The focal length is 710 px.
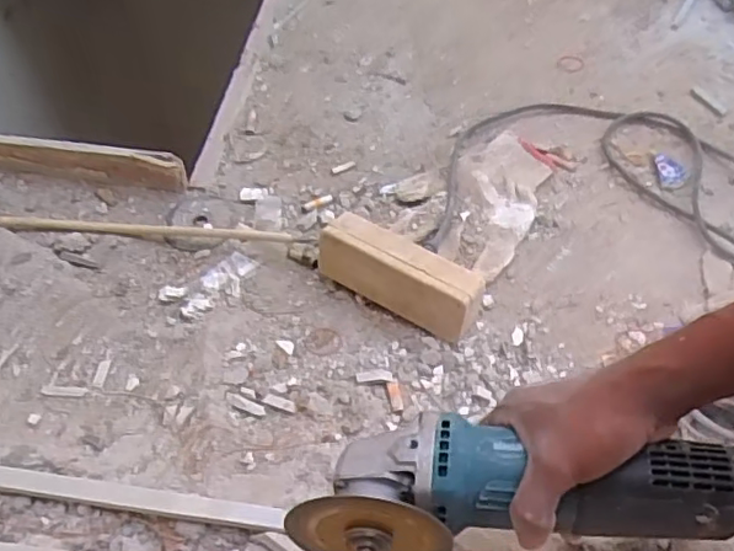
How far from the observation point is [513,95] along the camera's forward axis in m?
0.874

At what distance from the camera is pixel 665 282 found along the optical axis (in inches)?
27.19

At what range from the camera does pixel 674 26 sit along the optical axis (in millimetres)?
948

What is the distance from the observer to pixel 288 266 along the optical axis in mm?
721

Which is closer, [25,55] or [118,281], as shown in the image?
[118,281]

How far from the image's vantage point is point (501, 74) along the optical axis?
0.898 m

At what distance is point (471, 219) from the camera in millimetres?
737

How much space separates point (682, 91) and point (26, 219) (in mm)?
771

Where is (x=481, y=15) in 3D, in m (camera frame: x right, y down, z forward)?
(0.152, -0.346, 0.943)

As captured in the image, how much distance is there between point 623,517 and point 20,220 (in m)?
0.639

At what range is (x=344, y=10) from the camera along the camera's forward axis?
985 mm

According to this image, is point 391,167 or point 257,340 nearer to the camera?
point 257,340

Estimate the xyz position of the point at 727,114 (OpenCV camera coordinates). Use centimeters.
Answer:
(43.5, -19.4, 84.1)

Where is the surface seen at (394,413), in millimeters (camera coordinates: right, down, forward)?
(23, 119, 614)

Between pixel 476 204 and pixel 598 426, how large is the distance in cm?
38.8

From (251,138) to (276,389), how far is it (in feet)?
1.111

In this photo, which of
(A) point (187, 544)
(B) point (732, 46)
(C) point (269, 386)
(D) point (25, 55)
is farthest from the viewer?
(D) point (25, 55)

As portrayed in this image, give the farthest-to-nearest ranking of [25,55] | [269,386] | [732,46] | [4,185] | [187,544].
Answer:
[25,55] → [732,46] → [4,185] → [269,386] → [187,544]

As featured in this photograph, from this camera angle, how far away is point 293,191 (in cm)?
79.1

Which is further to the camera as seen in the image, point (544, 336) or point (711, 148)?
point (711, 148)

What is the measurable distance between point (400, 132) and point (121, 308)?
36.8 centimetres

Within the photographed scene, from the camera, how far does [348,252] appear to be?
0.654m

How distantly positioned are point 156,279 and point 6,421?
18.3 cm
